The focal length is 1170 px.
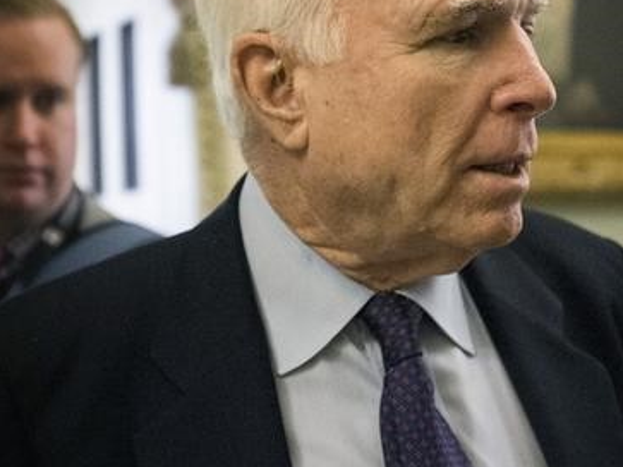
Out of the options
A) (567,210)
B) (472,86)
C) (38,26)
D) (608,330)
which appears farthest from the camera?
(567,210)

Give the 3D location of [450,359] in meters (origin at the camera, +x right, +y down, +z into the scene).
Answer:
(0.14, 0.13, 1.18)

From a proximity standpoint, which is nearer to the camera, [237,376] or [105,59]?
[237,376]

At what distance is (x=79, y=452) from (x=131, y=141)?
719 millimetres

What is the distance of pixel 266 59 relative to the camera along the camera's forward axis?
1129 millimetres

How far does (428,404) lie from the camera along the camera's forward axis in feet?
3.61

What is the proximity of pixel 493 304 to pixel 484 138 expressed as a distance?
236mm

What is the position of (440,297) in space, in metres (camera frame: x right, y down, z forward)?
(0.13, 0.07, 1.19)

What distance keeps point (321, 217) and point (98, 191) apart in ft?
1.87

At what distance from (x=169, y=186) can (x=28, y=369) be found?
73cm

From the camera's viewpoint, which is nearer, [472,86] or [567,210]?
[472,86]

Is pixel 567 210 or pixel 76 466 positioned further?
pixel 567 210

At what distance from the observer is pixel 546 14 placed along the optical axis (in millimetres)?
2420

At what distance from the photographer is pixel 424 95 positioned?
106 cm

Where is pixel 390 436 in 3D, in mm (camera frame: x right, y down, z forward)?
(73, 187, 1087)

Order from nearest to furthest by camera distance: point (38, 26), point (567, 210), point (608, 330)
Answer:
point (608, 330), point (38, 26), point (567, 210)

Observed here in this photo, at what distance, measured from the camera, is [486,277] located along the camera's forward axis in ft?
4.13

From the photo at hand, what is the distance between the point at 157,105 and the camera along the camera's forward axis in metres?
1.79

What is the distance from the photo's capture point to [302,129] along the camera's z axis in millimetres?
1123

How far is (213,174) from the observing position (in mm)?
1887

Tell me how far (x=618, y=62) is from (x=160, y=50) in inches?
46.3

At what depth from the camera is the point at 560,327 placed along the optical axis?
1261 millimetres

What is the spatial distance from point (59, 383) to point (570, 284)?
572mm
